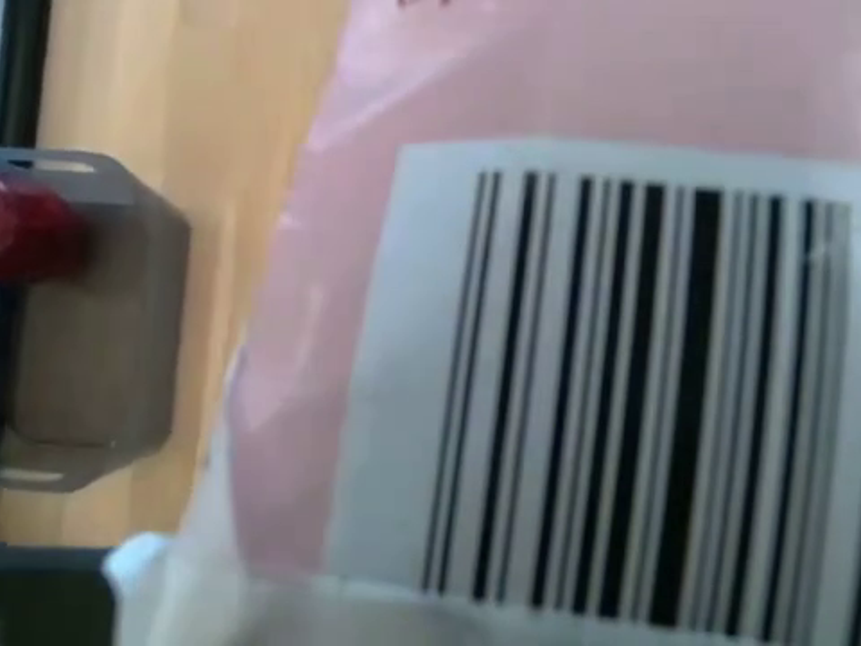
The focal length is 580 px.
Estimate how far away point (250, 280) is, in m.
0.409
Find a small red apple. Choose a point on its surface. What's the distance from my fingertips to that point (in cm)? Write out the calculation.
Where the fingertips would meet: pixel (497, 430), depth ≈ 11.0 cm
Small red apple: pixel (4, 226), depth ≈ 34.1 cm
Forward = object depth − fingertip depth = 34.1 − 11.0 = 23.1 cm
Right of the fingertips ≈ -27.1 cm
Down from the fingertips ≈ -8.0 cm
Distance = √(forward² + right² + down²) = √(23.1² + (-27.1)² + (-8.0)²) = 36.5 cm
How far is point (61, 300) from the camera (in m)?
0.414
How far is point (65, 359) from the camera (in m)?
0.412
